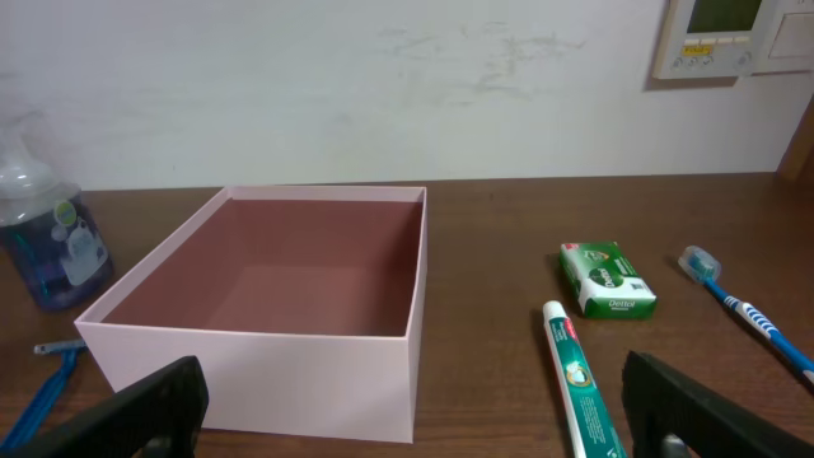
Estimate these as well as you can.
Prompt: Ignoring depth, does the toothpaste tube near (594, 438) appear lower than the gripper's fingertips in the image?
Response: Yes

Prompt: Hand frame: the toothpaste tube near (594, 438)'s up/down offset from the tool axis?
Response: 143 millimetres down

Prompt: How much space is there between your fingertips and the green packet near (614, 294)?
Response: About 302 millimetres

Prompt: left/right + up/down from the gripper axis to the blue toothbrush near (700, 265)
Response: 281 millimetres right; 123 millimetres down

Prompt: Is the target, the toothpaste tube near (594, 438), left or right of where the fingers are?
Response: Right

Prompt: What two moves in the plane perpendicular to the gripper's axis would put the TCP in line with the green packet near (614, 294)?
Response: 174 millimetres right; 121 millimetres down

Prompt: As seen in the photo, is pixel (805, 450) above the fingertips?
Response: No

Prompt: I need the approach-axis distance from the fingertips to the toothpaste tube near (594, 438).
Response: About 98 millimetres

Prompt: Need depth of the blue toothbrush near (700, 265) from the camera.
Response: About 390 millimetres

